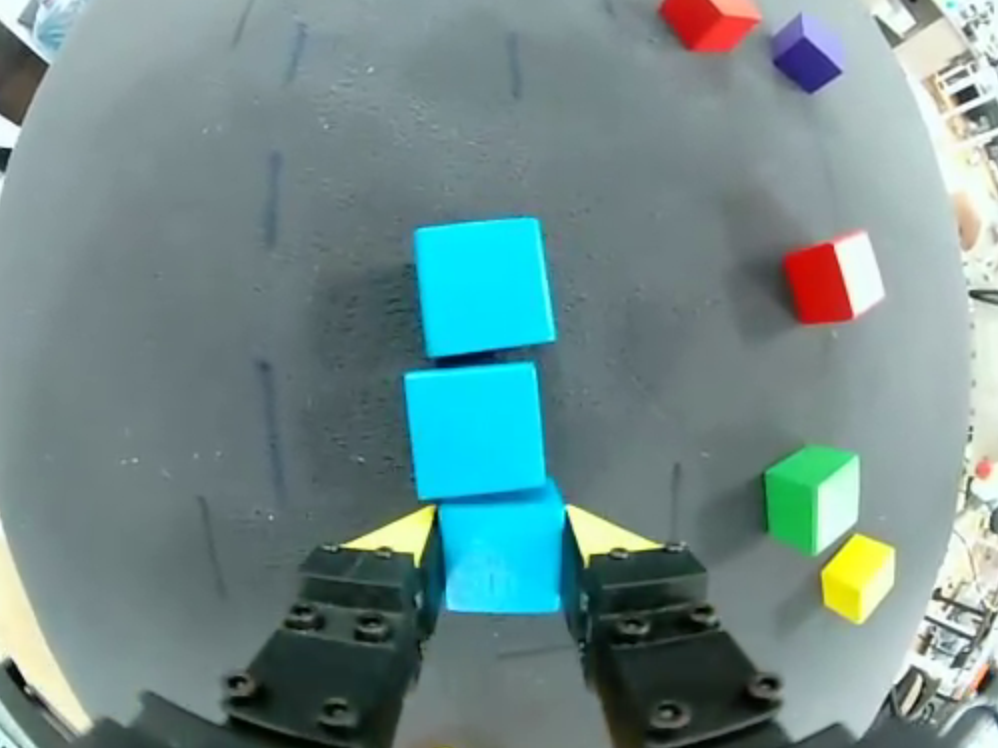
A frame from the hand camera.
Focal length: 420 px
**Question:** Always grabbing the leftmost remaining item in view, which of the green cube at (x=813, y=485) or the blue cube at (x=485, y=279) gets picked second?
**Answer:** the green cube

**Question:** Of the green cube at (x=813, y=485) or the blue cube at (x=485, y=279), which one would someone be wrong to call the one on the right in this photo?
**Answer:** the blue cube

